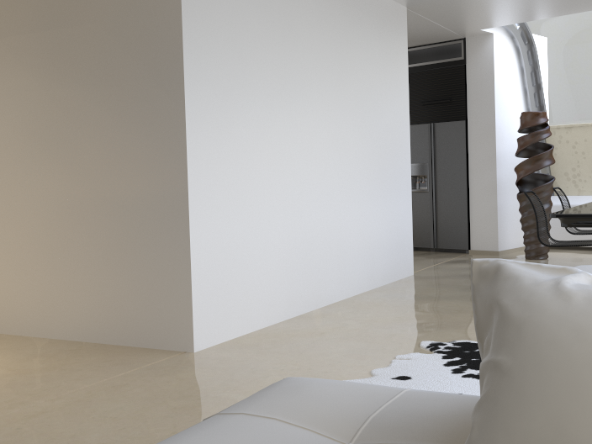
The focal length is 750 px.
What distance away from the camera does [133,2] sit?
4883 millimetres

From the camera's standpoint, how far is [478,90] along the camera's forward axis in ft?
31.8

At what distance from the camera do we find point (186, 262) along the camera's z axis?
4798 mm

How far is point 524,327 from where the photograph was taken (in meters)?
1.18

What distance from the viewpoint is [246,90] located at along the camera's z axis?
17.4 feet

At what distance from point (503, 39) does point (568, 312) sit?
9.20 metres

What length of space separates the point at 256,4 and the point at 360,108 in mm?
1825

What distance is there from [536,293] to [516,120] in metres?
9.24

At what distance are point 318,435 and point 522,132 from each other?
8.04m

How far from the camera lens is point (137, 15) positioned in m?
4.87

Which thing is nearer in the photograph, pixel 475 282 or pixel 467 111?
pixel 475 282

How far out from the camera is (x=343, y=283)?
21.8 feet

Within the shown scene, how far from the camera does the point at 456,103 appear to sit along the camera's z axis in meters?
9.95

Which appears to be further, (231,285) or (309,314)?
(309,314)

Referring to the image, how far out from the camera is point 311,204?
20.1ft

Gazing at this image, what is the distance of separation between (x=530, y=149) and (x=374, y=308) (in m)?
4.20

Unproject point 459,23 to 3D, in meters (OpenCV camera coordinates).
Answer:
(1.97, -2.39, 8.81)

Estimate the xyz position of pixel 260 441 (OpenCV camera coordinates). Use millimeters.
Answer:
(-81, 503, 1733)

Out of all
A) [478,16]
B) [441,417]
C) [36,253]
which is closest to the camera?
[441,417]

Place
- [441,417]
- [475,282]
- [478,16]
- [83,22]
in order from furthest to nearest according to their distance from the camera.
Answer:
1. [478,16]
2. [83,22]
3. [441,417]
4. [475,282]

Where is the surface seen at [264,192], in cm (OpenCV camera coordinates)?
(-23, -21, 551)

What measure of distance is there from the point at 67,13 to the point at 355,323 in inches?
117

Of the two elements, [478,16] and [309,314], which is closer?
[309,314]
